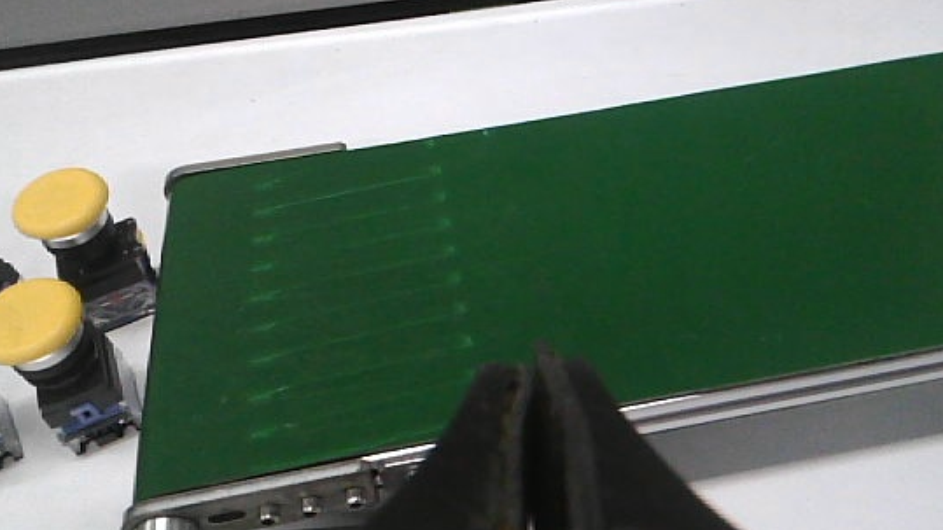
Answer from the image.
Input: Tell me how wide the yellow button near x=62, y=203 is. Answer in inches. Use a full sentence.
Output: A grasp on the yellow button near x=62, y=203 requires a jaw opening of about 1.5 inches.
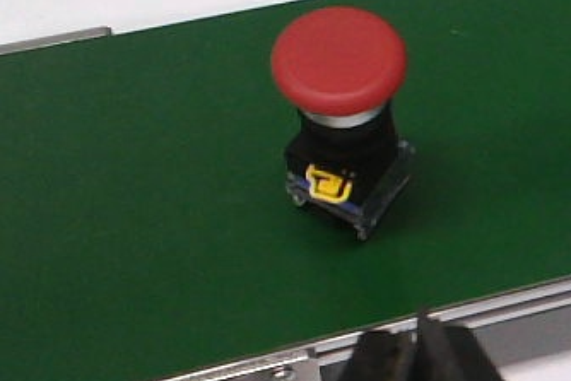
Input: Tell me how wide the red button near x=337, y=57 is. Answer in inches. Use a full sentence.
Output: A grasp on the red button near x=337, y=57 requires a jaw opening of about 1.4 inches.
